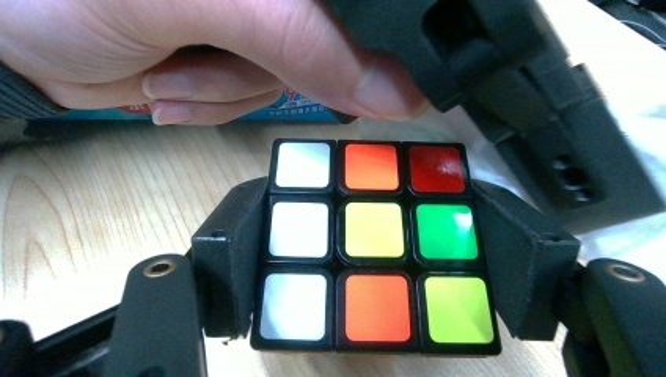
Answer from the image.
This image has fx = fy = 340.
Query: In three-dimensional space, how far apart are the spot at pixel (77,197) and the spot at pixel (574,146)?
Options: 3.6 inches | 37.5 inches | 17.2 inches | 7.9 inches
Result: 7.9 inches
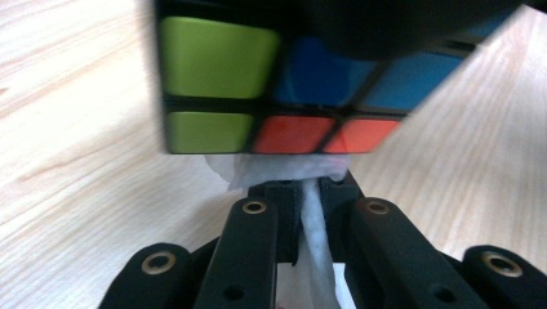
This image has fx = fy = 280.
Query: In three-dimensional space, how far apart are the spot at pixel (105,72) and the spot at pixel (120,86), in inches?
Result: 0.6 inches
